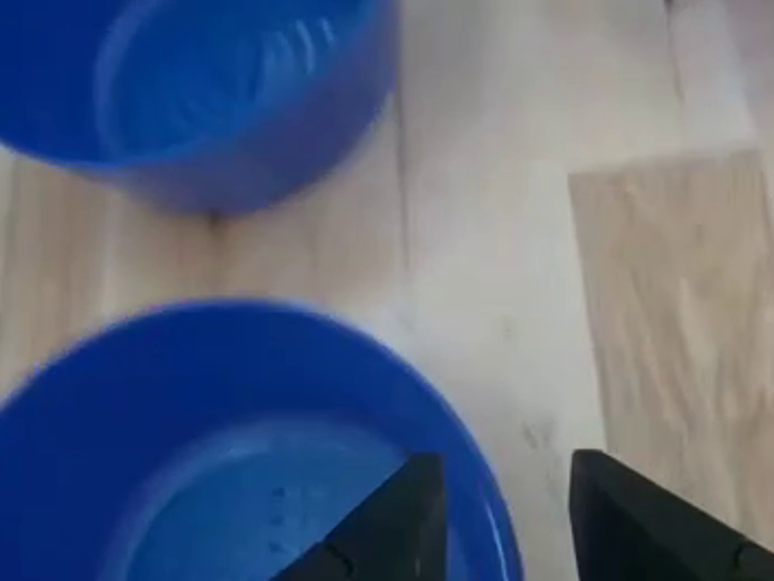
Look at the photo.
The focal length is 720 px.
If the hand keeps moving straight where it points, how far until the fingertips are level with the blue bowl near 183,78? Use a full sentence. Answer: The along-axis distance from the fingertips to the blue bowl near 183,78 works out to 14.1 centimetres.
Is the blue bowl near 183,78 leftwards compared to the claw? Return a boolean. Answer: True
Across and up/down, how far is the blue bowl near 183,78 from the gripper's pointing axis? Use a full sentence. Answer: It's 9.3 centimetres to the left and 6.4 centimetres up in the gripper's frame.
